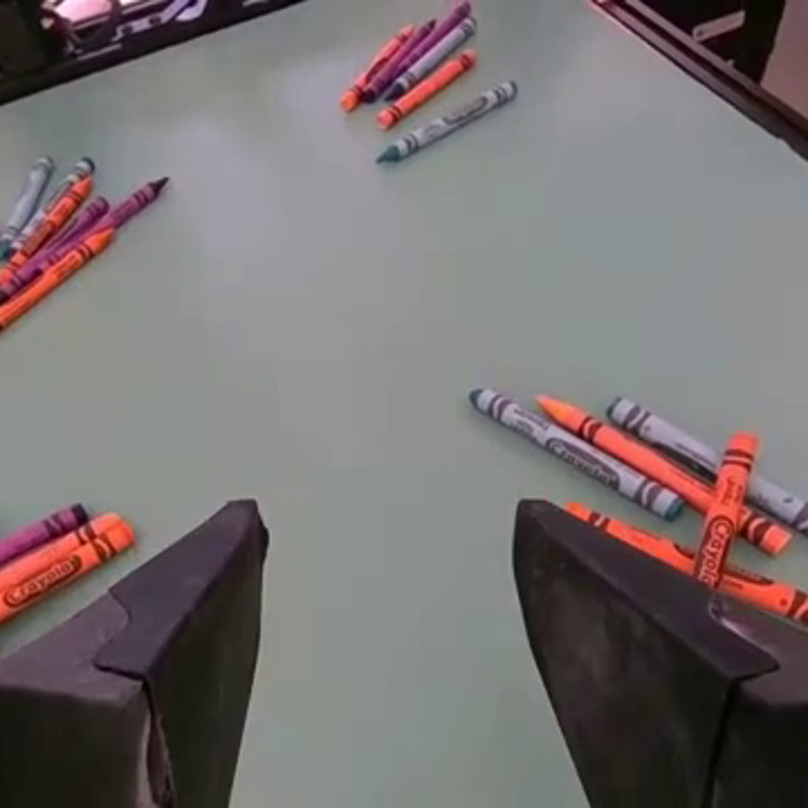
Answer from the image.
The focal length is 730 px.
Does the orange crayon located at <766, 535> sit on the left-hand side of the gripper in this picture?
No
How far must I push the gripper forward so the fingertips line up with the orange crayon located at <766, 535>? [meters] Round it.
About 0.10 m
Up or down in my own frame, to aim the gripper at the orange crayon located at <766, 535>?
Down
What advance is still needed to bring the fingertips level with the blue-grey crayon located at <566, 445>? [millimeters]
About 144 mm
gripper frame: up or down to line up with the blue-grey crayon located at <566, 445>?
Down
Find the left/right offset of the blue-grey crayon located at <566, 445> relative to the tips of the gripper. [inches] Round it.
3 in right
